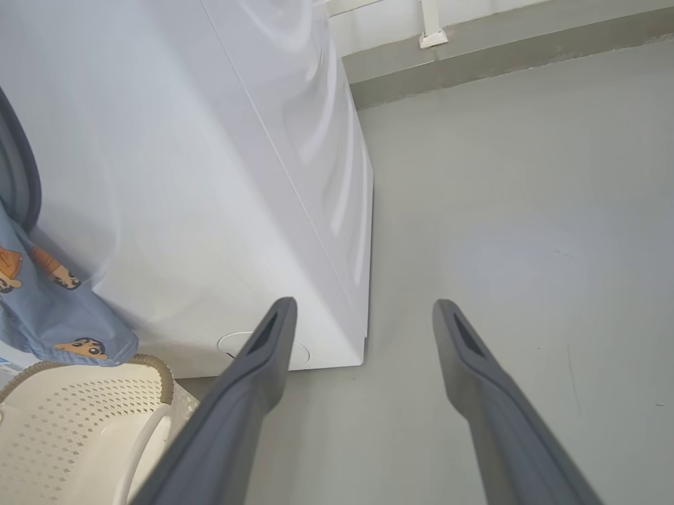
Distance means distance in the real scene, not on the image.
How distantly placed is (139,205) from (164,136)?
6.4 centimetres

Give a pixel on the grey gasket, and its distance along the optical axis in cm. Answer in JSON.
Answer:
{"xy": [10, 147], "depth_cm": 23.5}

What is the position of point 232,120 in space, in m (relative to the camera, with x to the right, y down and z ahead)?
(-0.060, -0.077, 0.201)

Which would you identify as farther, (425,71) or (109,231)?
(425,71)

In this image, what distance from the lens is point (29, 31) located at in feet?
0.565

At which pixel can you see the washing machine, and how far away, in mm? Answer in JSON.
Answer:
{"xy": [185, 176], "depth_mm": 211}

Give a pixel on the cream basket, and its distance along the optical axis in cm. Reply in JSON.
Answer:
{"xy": [60, 428], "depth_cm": 46.5}

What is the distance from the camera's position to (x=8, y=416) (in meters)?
0.422

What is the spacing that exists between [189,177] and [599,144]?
0.615 meters

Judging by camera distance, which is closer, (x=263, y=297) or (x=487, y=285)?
(x=263, y=297)

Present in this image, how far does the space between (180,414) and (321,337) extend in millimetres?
165

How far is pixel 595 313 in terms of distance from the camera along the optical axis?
1.203 feet

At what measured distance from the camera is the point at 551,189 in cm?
49.9

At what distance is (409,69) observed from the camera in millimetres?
773

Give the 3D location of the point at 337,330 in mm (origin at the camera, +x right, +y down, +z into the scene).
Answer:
(1, 76, 340)

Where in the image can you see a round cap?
(234, 344)

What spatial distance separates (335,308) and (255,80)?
0.205m

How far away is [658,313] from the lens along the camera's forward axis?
0.342 m

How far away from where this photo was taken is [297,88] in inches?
12.16

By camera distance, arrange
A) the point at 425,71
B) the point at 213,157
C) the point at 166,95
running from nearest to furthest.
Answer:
the point at 166,95, the point at 213,157, the point at 425,71

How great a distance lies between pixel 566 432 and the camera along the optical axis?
1.009ft

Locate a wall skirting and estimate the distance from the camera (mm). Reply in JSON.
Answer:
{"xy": [537, 49], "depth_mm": 710}
